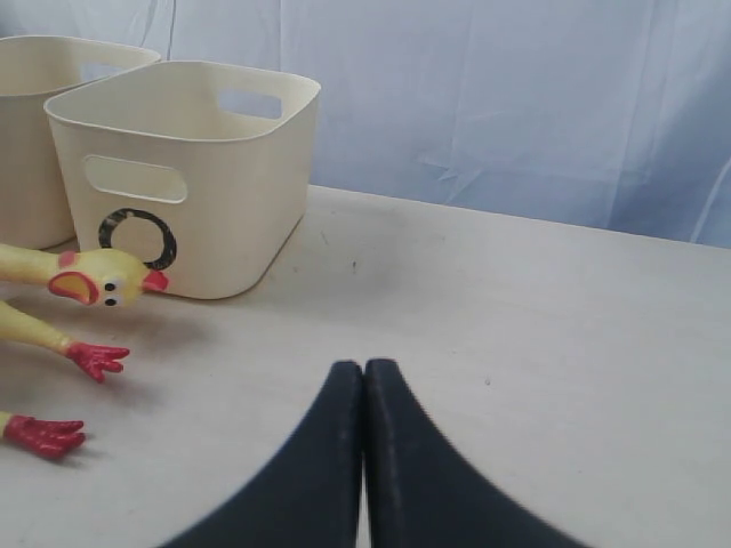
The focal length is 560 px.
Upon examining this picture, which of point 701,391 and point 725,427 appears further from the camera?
point 701,391

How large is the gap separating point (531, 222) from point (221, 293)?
38.9 centimetres

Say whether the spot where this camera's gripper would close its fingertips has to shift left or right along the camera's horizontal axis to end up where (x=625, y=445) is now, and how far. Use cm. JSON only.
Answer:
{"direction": "right", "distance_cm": 17.1}

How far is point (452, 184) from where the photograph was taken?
814 millimetres

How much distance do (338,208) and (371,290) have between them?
179 millimetres

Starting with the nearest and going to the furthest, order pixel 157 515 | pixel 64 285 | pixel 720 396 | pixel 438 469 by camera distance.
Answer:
pixel 438 469 → pixel 157 515 → pixel 64 285 → pixel 720 396

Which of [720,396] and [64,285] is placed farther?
[720,396]

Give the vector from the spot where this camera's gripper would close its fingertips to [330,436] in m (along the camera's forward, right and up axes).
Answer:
(-0.035, -0.004, 0.004)

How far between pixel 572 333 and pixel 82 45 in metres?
0.606

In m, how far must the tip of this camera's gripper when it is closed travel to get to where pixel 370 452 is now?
0.025

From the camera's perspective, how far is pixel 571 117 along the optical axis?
736 mm

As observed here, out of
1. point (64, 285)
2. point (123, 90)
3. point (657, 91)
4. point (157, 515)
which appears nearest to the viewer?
point (157, 515)

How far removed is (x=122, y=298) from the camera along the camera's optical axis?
0.392 meters

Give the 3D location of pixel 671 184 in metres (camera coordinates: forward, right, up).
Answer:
(0.754, 0.408, 0.087)

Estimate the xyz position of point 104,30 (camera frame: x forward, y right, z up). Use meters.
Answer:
(0.817, -0.373, 0.316)

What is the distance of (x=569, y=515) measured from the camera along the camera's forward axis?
32.1cm

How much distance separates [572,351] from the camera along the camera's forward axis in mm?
455

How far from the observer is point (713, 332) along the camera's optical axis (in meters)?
0.495

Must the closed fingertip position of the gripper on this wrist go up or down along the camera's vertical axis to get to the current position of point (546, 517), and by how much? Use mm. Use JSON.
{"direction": "down", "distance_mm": 118}

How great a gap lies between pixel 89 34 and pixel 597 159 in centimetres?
74.0

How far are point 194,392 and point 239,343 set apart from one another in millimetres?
58

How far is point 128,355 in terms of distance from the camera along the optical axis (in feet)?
1.323

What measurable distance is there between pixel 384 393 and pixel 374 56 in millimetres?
710

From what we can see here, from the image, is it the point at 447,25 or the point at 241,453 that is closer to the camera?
the point at 241,453

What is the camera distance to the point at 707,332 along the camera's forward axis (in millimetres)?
494

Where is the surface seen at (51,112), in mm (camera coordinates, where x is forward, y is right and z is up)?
(436, -239, 106)

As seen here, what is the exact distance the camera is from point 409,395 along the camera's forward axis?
0.321 ft
